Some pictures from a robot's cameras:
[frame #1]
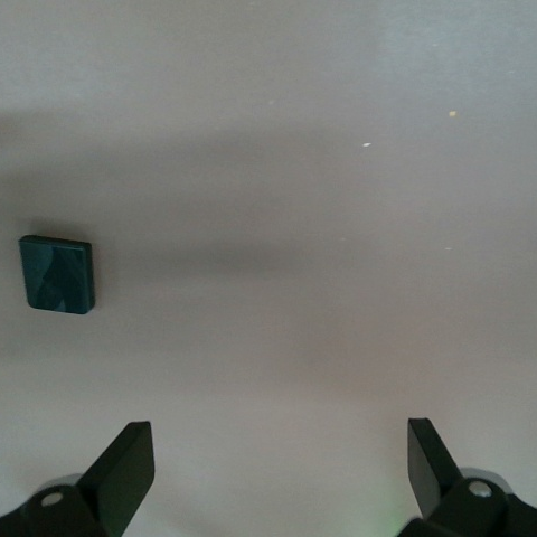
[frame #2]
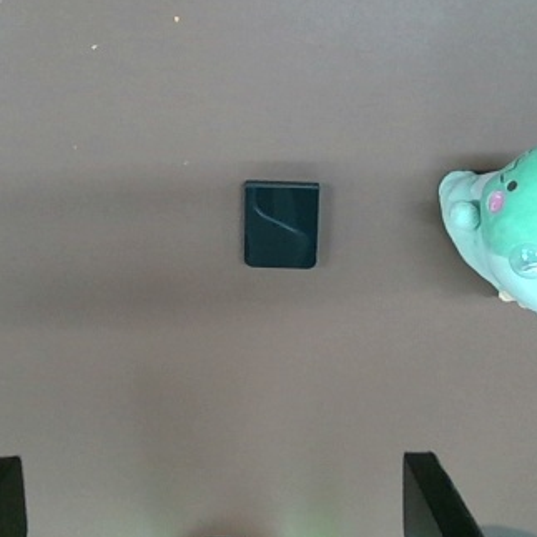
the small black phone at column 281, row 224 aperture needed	0.072 m
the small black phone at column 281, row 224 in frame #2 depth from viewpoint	0.619 m
